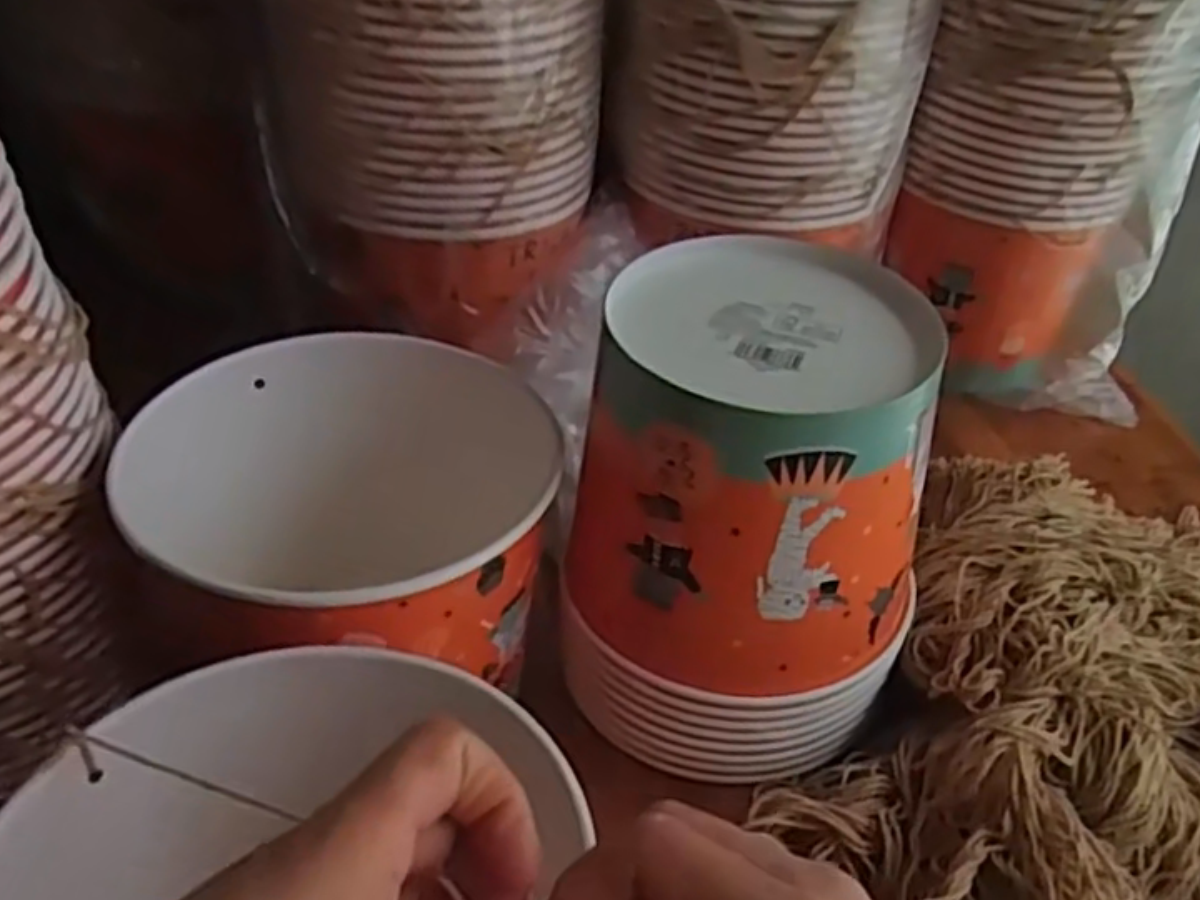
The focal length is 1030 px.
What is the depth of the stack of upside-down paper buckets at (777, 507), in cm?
44.5
